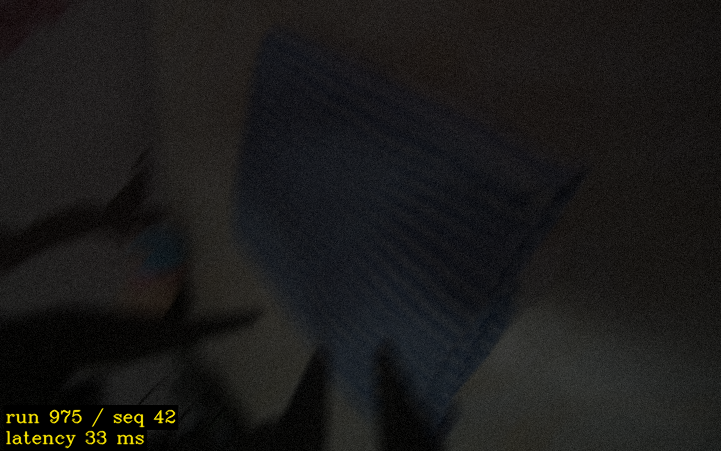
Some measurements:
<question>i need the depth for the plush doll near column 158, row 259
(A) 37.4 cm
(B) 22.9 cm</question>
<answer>A</answer>
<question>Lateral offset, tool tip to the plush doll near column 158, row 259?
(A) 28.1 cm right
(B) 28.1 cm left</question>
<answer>B</answer>
